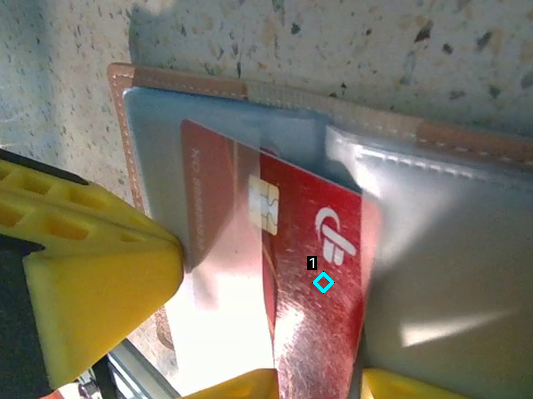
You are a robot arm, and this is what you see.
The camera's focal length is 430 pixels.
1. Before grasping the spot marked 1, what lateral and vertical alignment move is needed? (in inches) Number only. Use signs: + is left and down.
[+0.0, -1.0]
